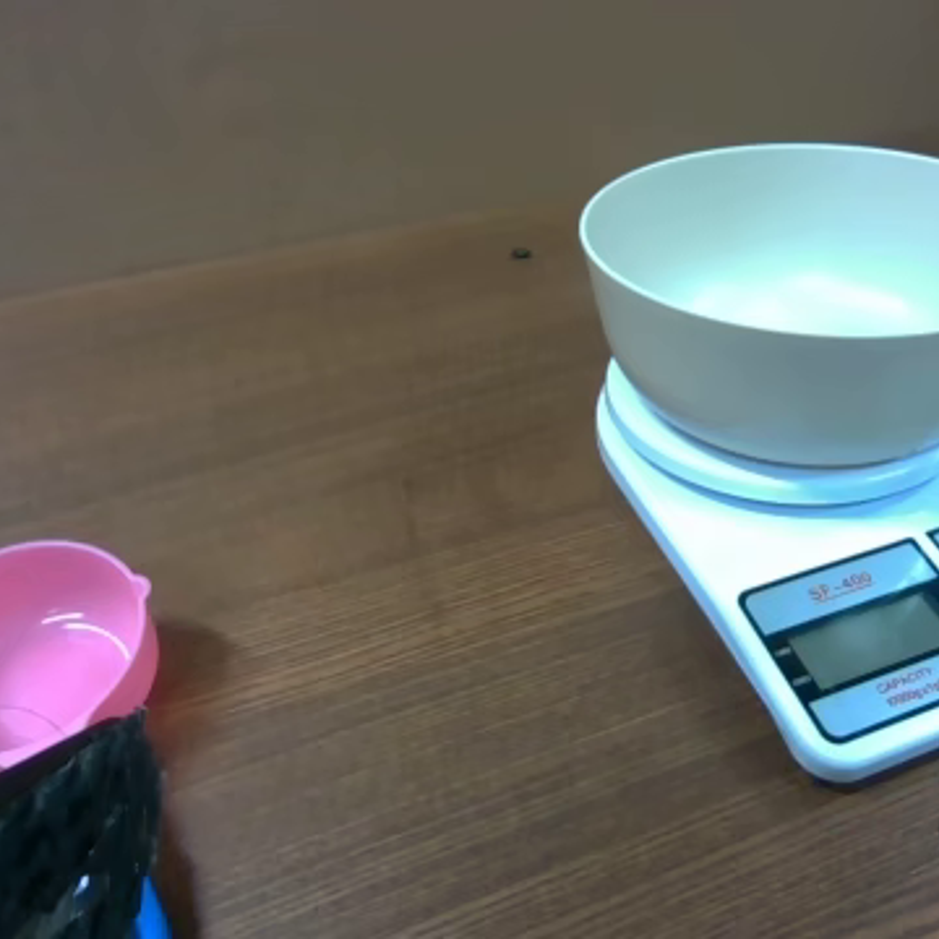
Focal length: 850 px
Left or right: which direction should I push the scale at (929, 588) to widen its gap from the photo's centre line? Right
In a per-half count of items, which half's total, left or right, does the bowl at (833, 283) not add to? Left
Which side of the frame, right or left, holds the pink scoop at (14, 661)? Left
